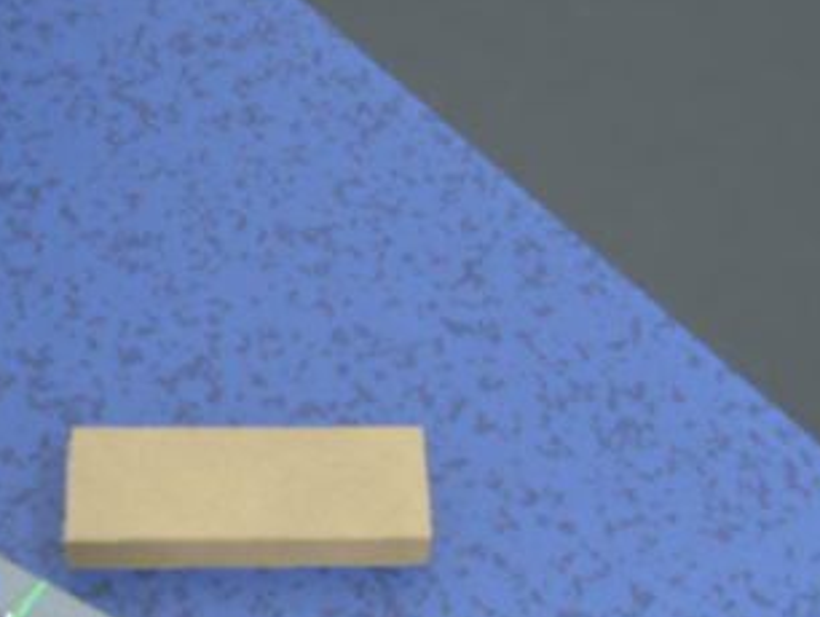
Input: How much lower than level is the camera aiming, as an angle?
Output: 50 deg
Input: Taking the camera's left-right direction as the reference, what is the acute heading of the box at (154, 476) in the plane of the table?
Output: 4 deg
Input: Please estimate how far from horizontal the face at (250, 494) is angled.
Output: 0 deg
